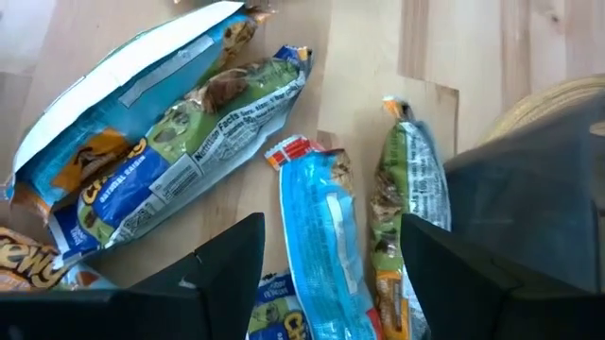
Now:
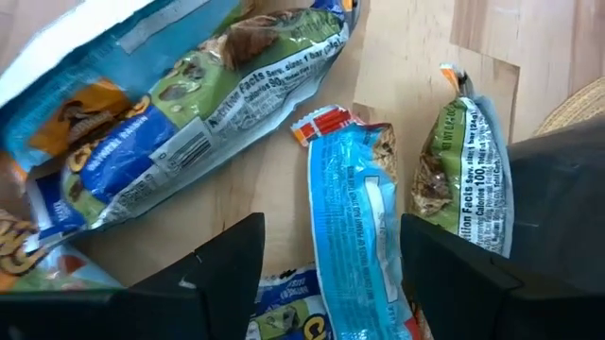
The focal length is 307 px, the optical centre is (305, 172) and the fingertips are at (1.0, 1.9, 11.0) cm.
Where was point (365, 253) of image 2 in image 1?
[329, 255]
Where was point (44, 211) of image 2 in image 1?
[63, 237]
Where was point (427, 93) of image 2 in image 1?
[379, 118]
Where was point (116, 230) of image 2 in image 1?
[123, 249]
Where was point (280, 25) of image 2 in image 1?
[249, 76]
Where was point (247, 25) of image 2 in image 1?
[222, 77]
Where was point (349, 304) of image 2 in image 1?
[318, 298]
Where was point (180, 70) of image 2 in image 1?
[169, 116]
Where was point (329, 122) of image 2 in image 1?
[295, 149]
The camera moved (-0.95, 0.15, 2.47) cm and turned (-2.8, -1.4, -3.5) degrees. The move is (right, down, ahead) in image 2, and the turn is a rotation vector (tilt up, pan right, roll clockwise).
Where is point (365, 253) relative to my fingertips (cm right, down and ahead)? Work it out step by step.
In image 1: (329, 255)
Lens distortion: small
Corrected for the turn = (329, 255) rotated by (2.8, 1.4, 3.5) degrees = (332, 241)
Shift in x = 332 - 365 = -33 px
Pixels from centre = 332 - 305 = 27 px
Depth = (focal length * move right - pixels from centre * move ahead) / shift = (307 * (-0.95) - 27 * 2.47) / (-33) = (-291.65 - 66.69) / (-33) = -358.34 / (-33) = 10.9 cm
Right of the camera = (x - centre x) * depth / focal length = (365 - 305) * 10.9 / 307 = 2.1 cm
Down from the camera = (y - centre y) * depth / focal length = (253 - 172) * 10.9 / 307 = 2.9 cm
From the fingertips = (right, down, depth) - fingertips = (2.1, 2.9, 10.9) - (1.0, 1.9, 11.0) = (1.1, 1.0, -0.1) cm
Would closing now pinch that exact spot? yes
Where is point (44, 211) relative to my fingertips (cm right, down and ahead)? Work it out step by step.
In image 1: (63, 237)
Lens distortion: small
Corrected for the turn = (63, 237) rotated by (2.8, 1.4, 3.5) degrees = (74, 206)
Shift in x = 74 - 44 = 30 px
Pixels from centre = 74 - 305 = -231 px
Depth = (focal length * move right - pixels from centre * move ahead) / shift = (307 * (-0.95) - (-231) * 2.47) / 30 = (-291.65 - (-570.57)) / 30 = 278.92 / 30 = 9.3 cm
Right of the camera = (x - centre x) * depth / focal length = (44 - 305) * 9.3 / 307 = -7.9 cm
Down from the camera = (y - centre y) * depth / focal length = (211 - 172) * 9.3 / 307 = 1.2 cm
From the fingertips = (right, down, depth) - fingertips = (-7.9, 1.2, 9.3) - (1.0, 1.9, 11.0) = (-8.9, -0.7, -1.7) cm
Would closing now pinch that exact spot? no
